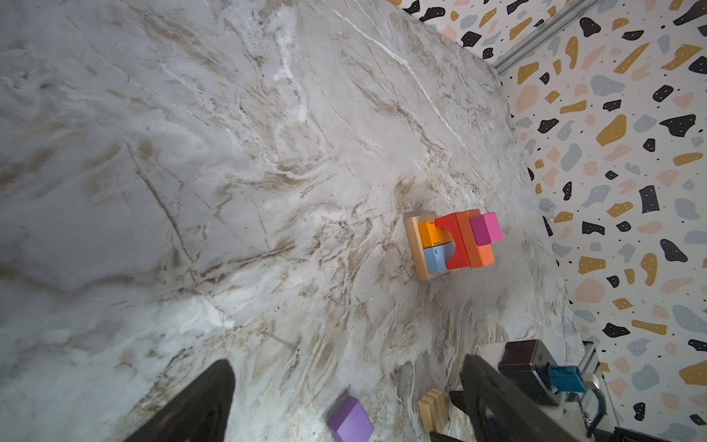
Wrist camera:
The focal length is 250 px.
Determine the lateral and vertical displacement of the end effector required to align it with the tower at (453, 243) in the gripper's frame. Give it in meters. You'd move 0.12 meters to the right and 0.06 meters down.
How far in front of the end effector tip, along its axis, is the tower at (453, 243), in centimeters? The tower at (453, 243) is 19 centimeters ahead.
